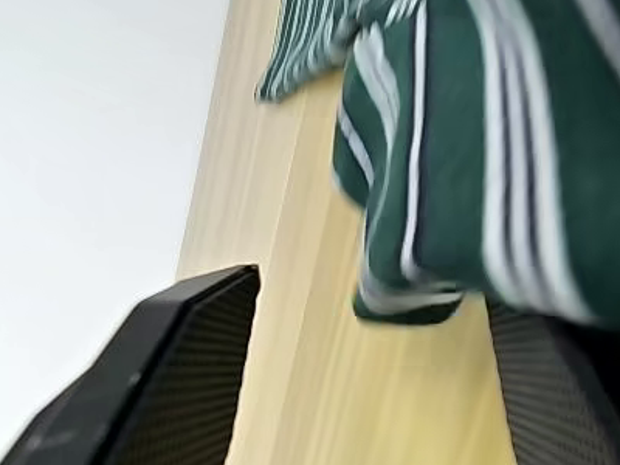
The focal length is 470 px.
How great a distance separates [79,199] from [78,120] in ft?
0.307

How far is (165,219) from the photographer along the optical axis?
2.096 ft

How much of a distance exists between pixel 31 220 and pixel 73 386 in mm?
598

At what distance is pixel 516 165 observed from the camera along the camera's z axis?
6.8 cm

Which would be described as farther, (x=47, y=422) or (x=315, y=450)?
(x=315, y=450)

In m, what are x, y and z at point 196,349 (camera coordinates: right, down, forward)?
(-0.017, 0.017, 0.073)

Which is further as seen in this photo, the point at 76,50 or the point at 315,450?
the point at 76,50

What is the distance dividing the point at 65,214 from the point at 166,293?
0.579 metres

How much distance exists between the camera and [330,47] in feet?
0.676

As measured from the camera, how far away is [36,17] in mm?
547

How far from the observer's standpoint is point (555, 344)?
63mm

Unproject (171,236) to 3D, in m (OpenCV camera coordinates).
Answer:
(-0.182, 0.005, 0.646)

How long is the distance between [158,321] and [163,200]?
0.588 meters

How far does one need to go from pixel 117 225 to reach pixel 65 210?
57 millimetres

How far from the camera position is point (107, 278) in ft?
2.065

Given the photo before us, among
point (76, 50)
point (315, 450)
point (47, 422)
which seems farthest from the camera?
point (76, 50)

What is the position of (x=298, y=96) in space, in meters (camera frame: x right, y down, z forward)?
(-0.006, -0.080, 0.275)

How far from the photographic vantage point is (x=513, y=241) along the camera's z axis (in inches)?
2.69

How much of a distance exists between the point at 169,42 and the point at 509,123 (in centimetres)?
60.8

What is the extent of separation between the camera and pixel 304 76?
0.255 meters

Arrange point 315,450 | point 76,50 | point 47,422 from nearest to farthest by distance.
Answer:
point 47,422, point 315,450, point 76,50

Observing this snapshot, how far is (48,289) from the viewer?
1.990ft

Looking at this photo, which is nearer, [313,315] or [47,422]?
[47,422]
